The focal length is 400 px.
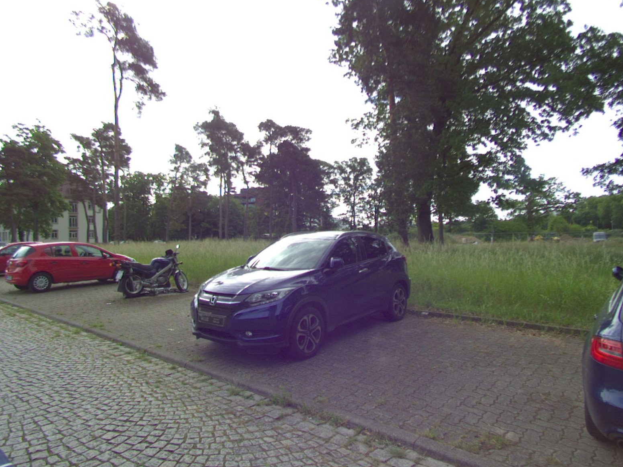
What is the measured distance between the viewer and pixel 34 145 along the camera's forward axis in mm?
65260

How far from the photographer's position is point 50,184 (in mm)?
57812

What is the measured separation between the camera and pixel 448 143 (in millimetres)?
28183

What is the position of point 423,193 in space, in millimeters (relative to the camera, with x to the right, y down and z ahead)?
(7770, -2704, 28420)

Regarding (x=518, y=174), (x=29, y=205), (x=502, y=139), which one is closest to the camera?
(x=502, y=139)

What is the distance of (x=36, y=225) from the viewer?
190 ft

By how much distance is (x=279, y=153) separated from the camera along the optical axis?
62.5 metres

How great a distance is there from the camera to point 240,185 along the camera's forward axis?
65389 mm

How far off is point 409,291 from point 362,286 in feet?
5.62

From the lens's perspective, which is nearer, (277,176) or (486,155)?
(486,155)

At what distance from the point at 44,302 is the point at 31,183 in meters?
46.5

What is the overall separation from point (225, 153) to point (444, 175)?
42661mm

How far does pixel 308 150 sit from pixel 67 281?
2072 inches

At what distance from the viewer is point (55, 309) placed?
352 inches

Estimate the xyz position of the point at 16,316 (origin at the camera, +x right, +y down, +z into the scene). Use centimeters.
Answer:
(-625, 172, 820)

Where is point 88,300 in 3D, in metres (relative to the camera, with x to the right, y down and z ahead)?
(-5.97, 1.74, 10.45)

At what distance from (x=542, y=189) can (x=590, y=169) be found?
28.0ft

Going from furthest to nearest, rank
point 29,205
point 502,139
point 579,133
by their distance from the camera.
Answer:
point 29,205 > point 502,139 > point 579,133

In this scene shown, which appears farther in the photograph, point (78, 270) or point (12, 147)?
point (12, 147)

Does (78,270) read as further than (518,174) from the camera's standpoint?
No

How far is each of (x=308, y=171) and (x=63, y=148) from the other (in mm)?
37734

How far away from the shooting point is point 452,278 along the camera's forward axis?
8.76m

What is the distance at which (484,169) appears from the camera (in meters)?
28.1
